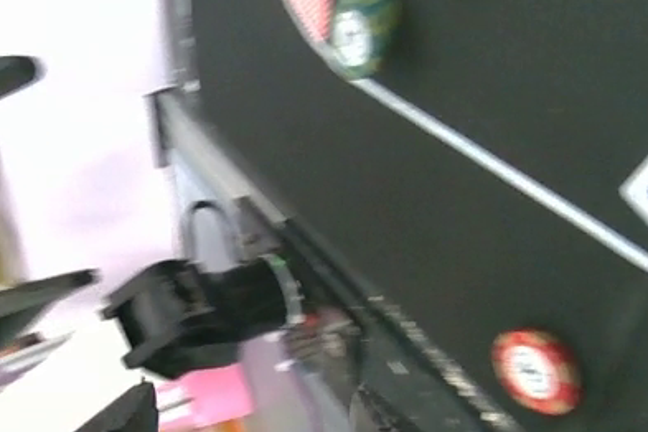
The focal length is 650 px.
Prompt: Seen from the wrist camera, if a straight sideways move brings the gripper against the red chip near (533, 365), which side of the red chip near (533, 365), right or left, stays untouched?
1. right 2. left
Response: 1

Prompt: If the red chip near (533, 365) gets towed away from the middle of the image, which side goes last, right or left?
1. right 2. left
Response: 2

